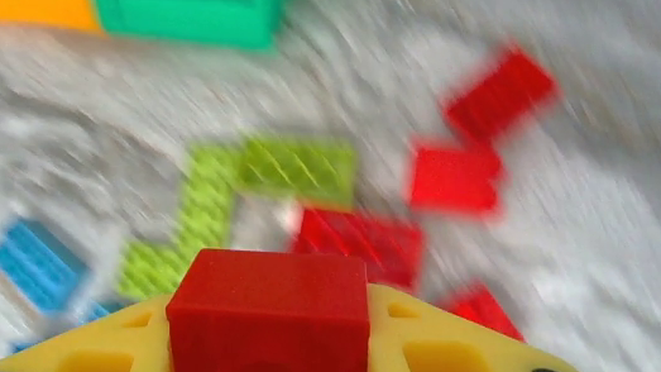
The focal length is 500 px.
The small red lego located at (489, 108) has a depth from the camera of 9.4 inches.
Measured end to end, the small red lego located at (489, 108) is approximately 1.9 inches.
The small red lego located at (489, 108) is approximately 1.1 inches in width.
